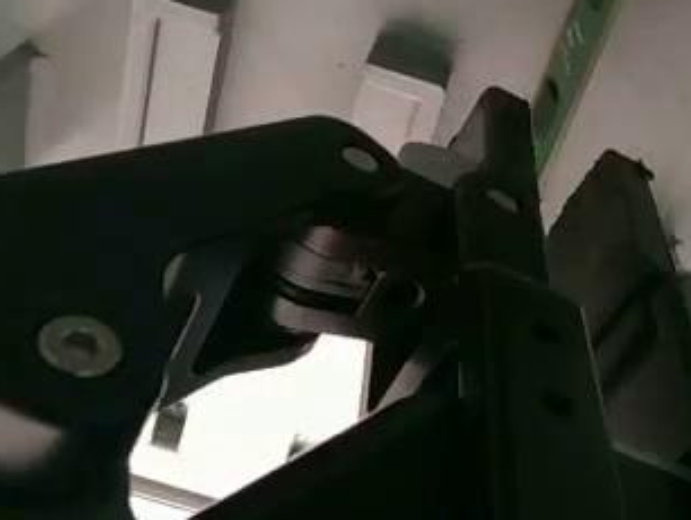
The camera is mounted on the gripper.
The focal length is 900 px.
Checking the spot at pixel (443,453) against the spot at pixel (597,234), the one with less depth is the spot at pixel (443,453).
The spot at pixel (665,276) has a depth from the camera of 0.125 m.
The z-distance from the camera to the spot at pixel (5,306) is 0.078 m.
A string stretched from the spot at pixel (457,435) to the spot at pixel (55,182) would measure 0.046 m.
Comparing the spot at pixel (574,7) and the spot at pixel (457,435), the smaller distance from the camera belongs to the spot at pixel (457,435).
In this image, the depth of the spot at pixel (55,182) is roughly 0.092 m.
